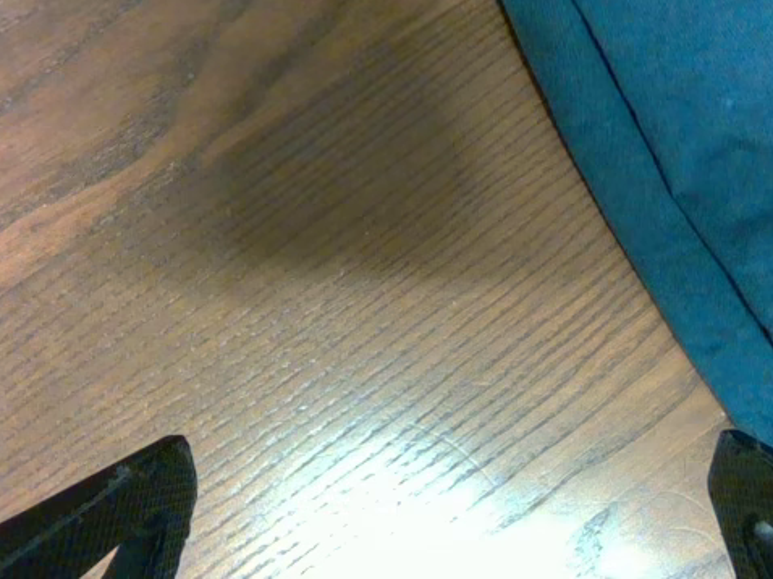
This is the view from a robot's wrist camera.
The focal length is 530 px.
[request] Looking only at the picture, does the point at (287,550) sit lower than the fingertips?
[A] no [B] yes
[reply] [B]
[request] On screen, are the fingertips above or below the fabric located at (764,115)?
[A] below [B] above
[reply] [A]
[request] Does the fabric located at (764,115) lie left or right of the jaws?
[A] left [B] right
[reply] [B]
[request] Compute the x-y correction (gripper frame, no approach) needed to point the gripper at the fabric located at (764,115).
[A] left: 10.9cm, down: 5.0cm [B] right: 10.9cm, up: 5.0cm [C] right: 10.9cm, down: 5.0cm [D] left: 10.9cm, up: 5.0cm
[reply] [B]
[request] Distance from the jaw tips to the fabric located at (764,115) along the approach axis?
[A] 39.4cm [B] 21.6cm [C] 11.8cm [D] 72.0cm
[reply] [C]
